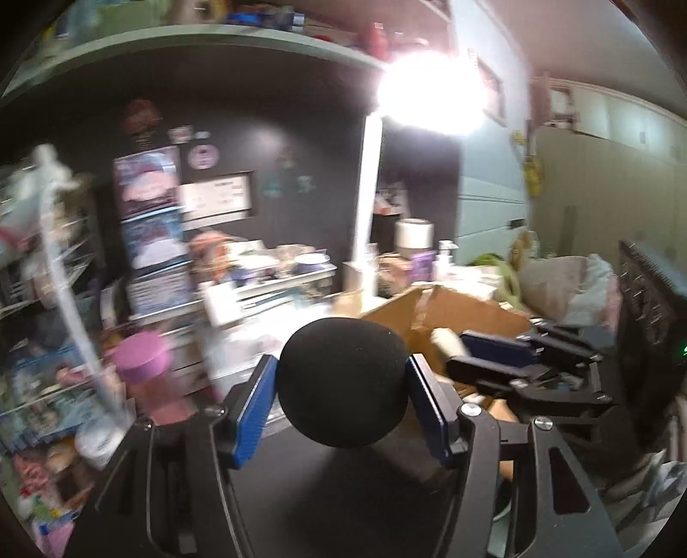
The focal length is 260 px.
Which is the more faraway one, the spot at (341, 205) or the black foam ball seen at (342, 381)?
Answer:
From the camera's viewpoint, the farther of the spot at (341, 205) and the black foam ball seen at (342, 381) is the spot at (341, 205).
In this image, which is closer: the box seen at (454, 309) or the spot at (376, 119)?
Answer:
In the comparison between the box seen at (454, 309) and the spot at (376, 119), the closer to the camera is the box seen at (454, 309).
distance camera the spot at (469, 361)
(in cm) No need to be exact.
Answer:
The camera sees the spot at (469, 361) at a depth of 14 cm.
Estimate the camera's range to the spot at (428, 177). (in cm) No need to be exact.
Answer:
From where the picture was taken, the spot at (428, 177) is about 63 cm away.
Is the spot at (493, 105) in front of the spot at (277, 325), as seen from the camera?
Answer:
no
